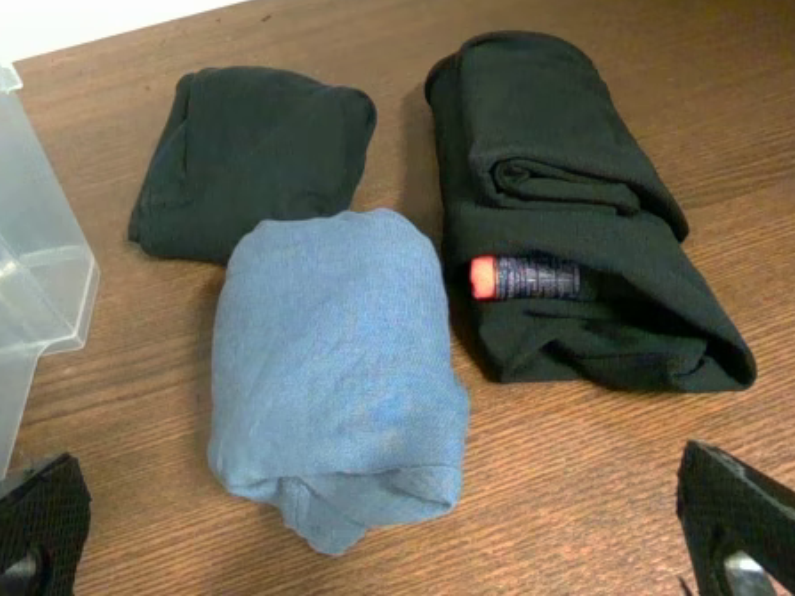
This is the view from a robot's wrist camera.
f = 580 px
Could you estimate how far the light-blue cloth located at <338, 426> is from the camera, in cm?
about 18.3 cm
How far does the hand have to reach forward to get level with the dark cloth located at <552, 187>, in cm?
about 18.1 cm
Left of the end effector or right of it, where's the dark cloth located at <552, 187>?
right
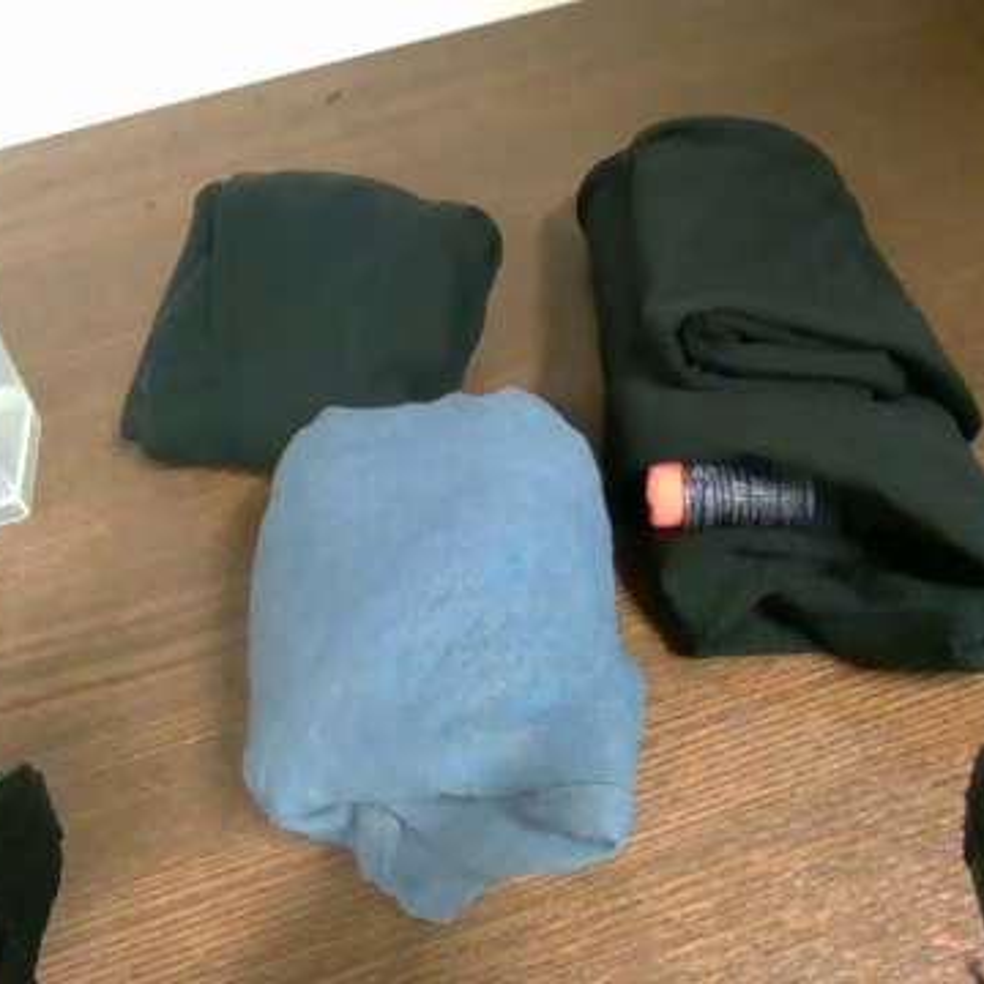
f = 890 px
Could you estimate how far the light blue cloth located at <444, 725> is from the camera, in cm?
about 18.2 cm
How far does the hand have to reach forward to get level with the black cloth located at <772, 356>, in cm?
about 18.0 cm
Left of the end effector or right of it, where's the black cloth located at <772, 356>?
right
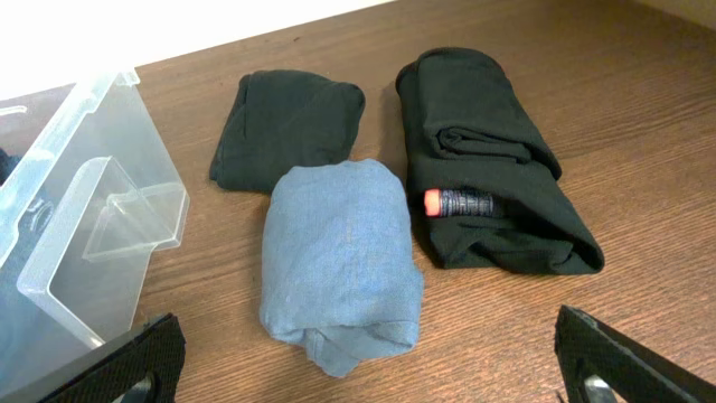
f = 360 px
Could you estimate how far the dark cloth located at <476, 146> is from the camera, in cm?
about 25.9 cm
How far does the hand have to reach forward to get level with the light blue cloth located at <341, 294>, in cm?
about 7.5 cm
Left of the end effector or right of it, where's the dark cloth located at <476, 146>?
right
